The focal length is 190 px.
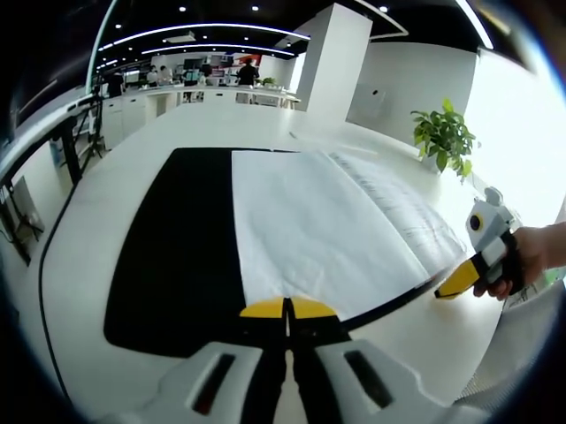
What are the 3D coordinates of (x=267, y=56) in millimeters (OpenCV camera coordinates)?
(-642, -5505, 4894)

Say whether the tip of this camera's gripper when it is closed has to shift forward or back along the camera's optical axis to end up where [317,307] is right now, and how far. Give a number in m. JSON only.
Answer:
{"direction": "back", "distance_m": 0.026}

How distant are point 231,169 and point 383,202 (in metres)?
0.227

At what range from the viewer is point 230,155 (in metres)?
0.293

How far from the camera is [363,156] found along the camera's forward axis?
18.08 inches

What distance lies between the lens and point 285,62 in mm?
5174

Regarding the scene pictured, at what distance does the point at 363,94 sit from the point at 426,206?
3.555 meters

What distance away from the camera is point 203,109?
0.613m

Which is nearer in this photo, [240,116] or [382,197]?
[382,197]

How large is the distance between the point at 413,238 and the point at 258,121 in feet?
1.742

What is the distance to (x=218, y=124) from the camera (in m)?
0.448

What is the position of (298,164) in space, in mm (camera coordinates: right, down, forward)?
(21, -77, 296)

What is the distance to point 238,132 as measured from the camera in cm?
40.4

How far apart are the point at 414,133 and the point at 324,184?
0.849 m

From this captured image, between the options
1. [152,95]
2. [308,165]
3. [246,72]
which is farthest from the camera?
[246,72]

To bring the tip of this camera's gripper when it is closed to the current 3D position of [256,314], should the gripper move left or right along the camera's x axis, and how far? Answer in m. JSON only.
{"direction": "left", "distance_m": 0.019}

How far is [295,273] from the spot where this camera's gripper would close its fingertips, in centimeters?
2.8

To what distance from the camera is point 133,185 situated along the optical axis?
0.187 meters

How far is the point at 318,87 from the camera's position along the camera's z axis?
229.4 cm

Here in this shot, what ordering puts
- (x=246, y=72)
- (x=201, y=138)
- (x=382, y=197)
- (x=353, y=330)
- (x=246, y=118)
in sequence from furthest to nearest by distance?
(x=246, y=72) → (x=246, y=118) → (x=201, y=138) → (x=382, y=197) → (x=353, y=330)

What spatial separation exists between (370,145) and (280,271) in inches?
25.81

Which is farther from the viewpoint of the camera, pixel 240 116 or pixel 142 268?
pixel 240 116

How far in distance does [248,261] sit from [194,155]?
0.227 metres

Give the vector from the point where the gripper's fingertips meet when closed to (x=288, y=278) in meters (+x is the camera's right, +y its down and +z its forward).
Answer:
(-0.001, -0.007, 0.021)

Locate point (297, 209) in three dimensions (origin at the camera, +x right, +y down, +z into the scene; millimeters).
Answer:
(13, -2, 205)

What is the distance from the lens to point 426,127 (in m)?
0.625

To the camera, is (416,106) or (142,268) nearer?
(142,268)
